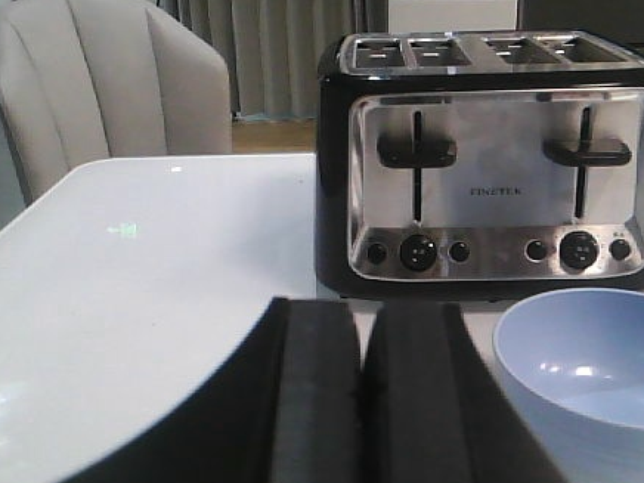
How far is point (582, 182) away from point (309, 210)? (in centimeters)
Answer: 31.1
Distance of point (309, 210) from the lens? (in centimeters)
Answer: 73.8
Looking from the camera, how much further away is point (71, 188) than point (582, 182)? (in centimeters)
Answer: 33.8
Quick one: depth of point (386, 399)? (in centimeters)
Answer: 9.1
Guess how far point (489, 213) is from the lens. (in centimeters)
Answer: 51.0
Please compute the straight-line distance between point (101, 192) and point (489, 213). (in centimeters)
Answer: 47.3
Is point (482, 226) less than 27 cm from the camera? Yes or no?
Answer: No.
